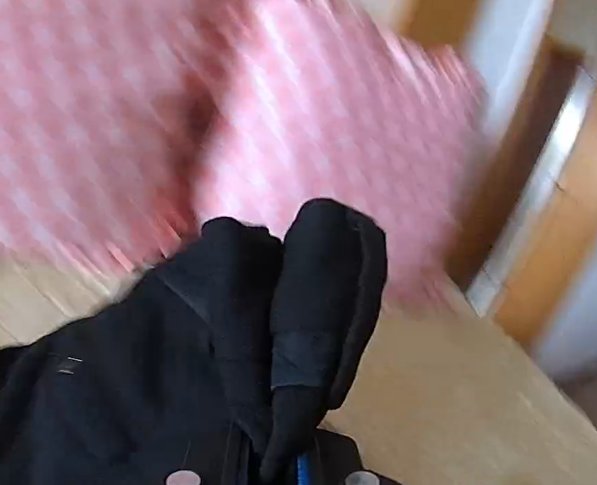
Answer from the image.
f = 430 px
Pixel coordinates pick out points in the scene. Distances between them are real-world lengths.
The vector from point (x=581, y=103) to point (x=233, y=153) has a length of 1620 millimetres.
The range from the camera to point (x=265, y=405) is 91 millimetres.
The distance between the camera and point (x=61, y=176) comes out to 385 millimetres.
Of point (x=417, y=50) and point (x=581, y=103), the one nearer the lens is point (x=417, y=50).
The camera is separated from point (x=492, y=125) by 816 millimetres.
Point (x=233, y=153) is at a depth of 513 millimetres.
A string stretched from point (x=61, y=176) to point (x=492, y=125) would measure 799 millimetres.
